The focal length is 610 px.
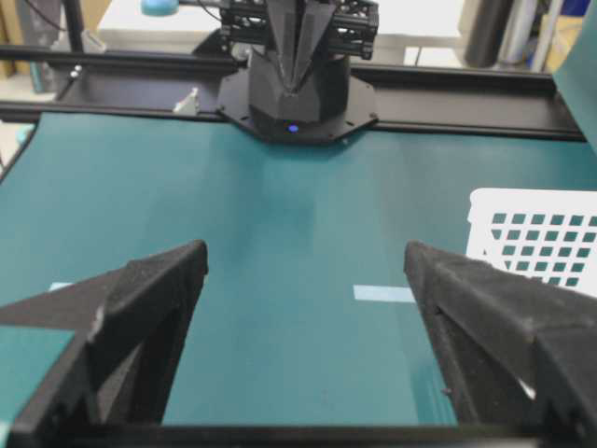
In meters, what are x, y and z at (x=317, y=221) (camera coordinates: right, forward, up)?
(0.023, 0.622, 0.011)

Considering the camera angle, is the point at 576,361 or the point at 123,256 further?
the point at 123,256

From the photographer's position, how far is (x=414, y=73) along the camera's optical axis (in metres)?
0.887

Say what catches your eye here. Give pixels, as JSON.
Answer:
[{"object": "basket", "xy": [533, 239]}]

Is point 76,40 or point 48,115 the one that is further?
point 76,40

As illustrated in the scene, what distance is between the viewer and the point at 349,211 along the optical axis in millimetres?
637

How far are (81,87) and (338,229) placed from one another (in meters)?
0.446

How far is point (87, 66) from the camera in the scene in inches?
34.72

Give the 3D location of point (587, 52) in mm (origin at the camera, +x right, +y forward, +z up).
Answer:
(386, 799, 238)

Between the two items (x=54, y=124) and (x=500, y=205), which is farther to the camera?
(x=54, y=124)

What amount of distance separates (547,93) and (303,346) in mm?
611

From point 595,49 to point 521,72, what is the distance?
0.475ft

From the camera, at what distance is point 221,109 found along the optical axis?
756mm

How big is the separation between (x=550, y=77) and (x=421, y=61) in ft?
1.204

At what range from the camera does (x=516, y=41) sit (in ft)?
8.881

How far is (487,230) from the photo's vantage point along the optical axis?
46.3 centimetres

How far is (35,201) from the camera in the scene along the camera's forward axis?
0.623 metres

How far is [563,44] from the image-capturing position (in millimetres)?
2314
